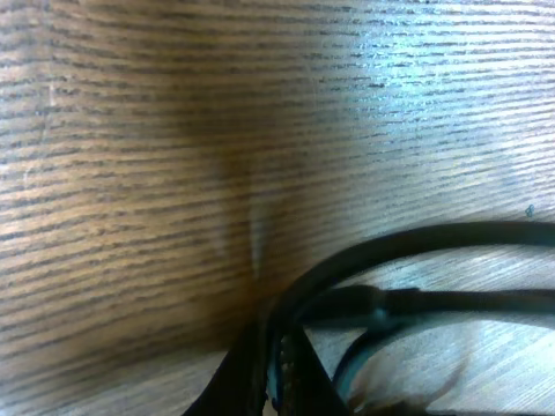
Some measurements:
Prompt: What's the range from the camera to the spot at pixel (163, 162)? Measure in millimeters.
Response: 71 millimeters

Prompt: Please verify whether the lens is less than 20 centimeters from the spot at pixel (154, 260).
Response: yes

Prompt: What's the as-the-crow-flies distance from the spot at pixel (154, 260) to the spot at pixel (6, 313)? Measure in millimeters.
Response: 27 millimeters

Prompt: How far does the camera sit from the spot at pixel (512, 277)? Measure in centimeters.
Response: 15.6 centimeters

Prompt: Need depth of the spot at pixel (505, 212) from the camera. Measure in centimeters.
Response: 13.7 centimeters

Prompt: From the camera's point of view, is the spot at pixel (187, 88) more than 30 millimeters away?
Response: yes

